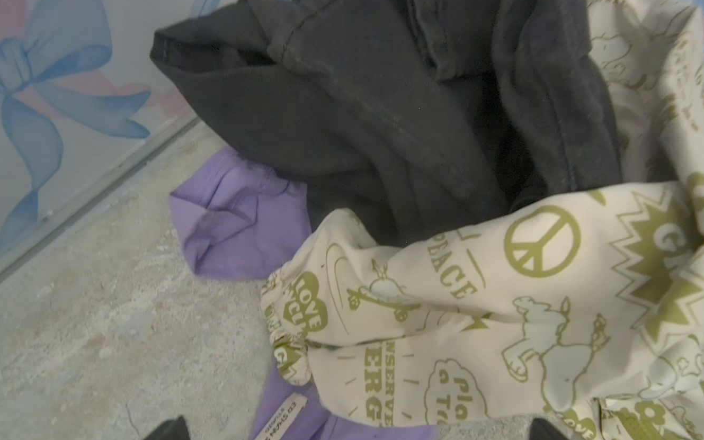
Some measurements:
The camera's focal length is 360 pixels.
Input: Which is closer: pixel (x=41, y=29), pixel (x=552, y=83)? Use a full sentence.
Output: Looking at pixel (x=41, y=29) and pixel (x=552, y=83), the camera sits closer to pixel (x=552, y=83).
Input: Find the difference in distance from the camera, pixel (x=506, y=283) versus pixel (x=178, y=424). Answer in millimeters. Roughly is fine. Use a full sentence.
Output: The extra depth of pixel (x=506, y=283) over pixel (x=178, y=424) is 75 millimeters.
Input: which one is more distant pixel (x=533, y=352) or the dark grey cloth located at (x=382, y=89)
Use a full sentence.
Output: Comparing pixel (x=533, y=352) with the dark grey cloth located at (x=382, y=89), the object at greater depth is the dark grey cloth located at (x=382, y=89).
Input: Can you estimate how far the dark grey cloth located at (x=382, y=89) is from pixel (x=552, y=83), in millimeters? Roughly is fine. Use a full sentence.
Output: A string stretched from pixel (x=552, y=83) to the dark grey cloth located at (x=382, y=89) would measure 89 millimeters.
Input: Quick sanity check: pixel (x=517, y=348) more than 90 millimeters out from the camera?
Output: yes
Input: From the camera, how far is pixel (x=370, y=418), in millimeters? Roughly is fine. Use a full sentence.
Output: From where the picture was taken, pixel (x=370, y=418) is about 200 millimeters away.
